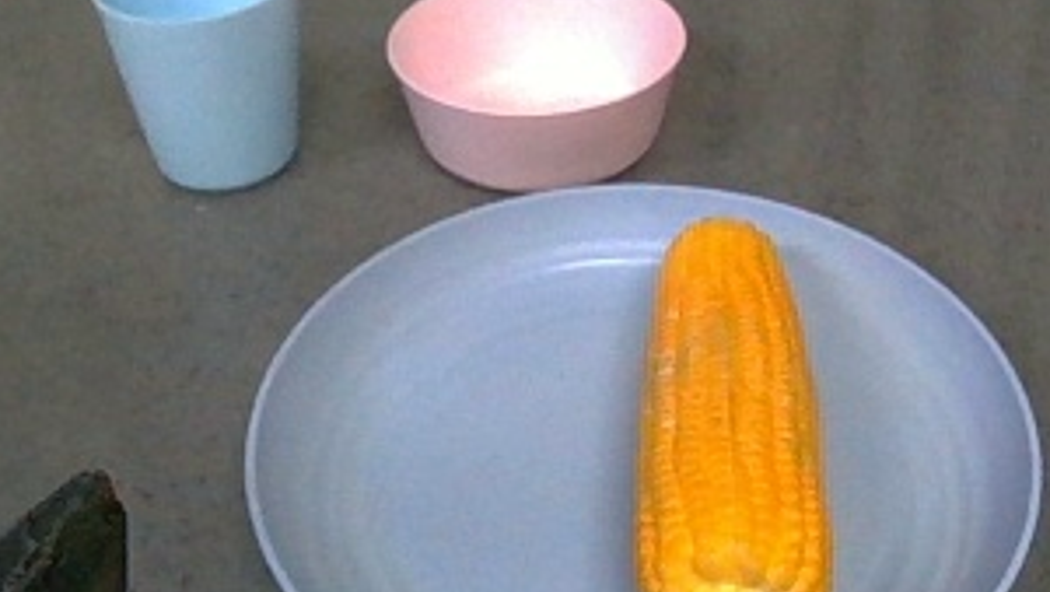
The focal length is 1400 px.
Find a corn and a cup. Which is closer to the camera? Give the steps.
Corn: pixel (733, 509), depth ≈ 34.3 cm
Cup: pixel (211, 131), depth ≈ 52.9 cm
Depths: 34.3 < 52.9
Closer: corn
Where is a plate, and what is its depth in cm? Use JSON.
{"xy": [446, 411], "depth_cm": 43.3}
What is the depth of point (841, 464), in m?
0.408
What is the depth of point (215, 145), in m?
0.533
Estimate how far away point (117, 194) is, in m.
0.548
